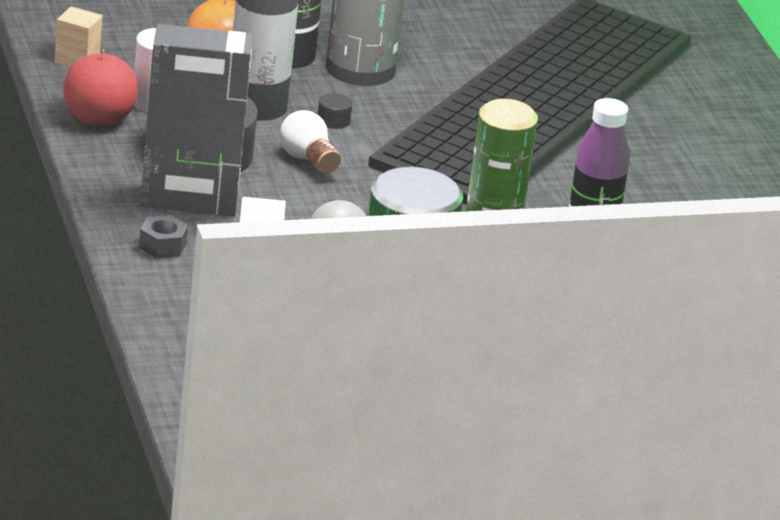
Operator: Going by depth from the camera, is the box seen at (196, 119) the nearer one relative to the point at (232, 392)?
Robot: No.
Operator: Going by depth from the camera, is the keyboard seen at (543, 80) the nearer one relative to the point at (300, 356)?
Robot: No.
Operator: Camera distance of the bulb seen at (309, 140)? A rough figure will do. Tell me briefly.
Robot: Depth: 11 ft.
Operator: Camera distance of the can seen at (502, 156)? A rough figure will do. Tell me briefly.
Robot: About 11 ft from the camera.
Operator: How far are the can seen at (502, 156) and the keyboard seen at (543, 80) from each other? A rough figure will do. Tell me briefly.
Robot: ~1 ft
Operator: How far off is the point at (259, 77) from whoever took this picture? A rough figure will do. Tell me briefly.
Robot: Close to 11 ft.
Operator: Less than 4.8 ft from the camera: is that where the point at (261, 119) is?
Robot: No.
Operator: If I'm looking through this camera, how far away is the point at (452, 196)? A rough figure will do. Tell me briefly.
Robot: Approximately 11 ft.
